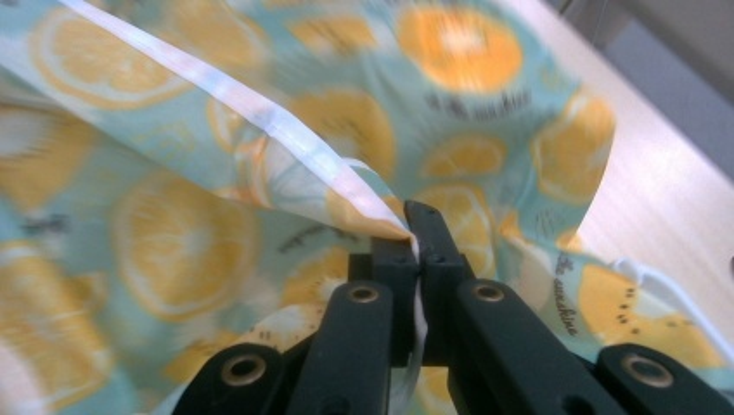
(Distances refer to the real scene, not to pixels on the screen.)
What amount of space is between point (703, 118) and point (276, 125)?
7.727 ft

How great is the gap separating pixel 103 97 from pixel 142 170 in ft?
0.152

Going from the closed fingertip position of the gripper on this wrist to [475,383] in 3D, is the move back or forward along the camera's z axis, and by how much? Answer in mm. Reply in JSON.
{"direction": "back", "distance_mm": 46}

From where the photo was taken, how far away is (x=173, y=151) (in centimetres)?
10.0

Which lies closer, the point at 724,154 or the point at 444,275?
the point at 444,275

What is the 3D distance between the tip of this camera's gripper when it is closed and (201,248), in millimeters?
84

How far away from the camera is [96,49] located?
101 millimetres

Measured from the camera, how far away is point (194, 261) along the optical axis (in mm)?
149

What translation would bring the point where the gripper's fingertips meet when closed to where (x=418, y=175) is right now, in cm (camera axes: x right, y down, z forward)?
(1.3, -2.0, 4.5)

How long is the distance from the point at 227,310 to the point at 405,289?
0.103 meters

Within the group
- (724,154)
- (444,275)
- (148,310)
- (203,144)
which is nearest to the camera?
(444,275)

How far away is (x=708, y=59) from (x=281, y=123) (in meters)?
1.607

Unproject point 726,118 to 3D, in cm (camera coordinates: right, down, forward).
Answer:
(171.5, -42.3, 178.5)

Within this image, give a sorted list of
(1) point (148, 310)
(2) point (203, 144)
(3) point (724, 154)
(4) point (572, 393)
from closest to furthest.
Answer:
(4) point (572, 393), (2) point (203, 144), (1) point (148, 310), (3) point (724, 154)

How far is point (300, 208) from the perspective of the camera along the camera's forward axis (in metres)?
0.095

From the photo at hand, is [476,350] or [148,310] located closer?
[476,350]

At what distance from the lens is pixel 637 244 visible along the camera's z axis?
274 mm

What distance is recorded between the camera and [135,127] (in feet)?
0.319

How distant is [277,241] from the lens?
148 mm

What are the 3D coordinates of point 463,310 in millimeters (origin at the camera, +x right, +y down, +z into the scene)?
(17, 18, 67)

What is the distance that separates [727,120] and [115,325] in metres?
2.492

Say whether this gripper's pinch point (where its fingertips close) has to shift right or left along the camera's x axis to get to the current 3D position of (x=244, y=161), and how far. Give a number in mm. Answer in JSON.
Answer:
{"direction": "left", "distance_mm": 40}

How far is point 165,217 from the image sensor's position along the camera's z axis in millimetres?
144

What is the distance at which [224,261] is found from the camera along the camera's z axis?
15.3cm

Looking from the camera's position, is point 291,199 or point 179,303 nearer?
point 291,199

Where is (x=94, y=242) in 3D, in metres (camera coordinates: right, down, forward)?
(-0.098, 0.013, 0.134)

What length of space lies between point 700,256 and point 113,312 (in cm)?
37.7
